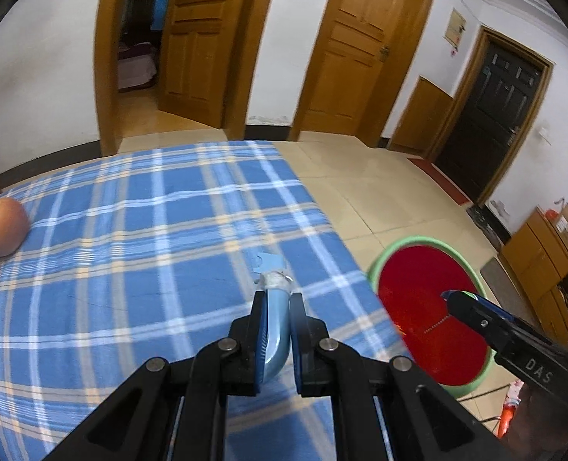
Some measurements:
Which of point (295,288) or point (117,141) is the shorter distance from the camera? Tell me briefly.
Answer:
Point (295,288) is closest.
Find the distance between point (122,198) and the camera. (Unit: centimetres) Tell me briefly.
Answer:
Its depth is about 23 cm.
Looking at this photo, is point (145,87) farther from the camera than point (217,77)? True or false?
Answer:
True
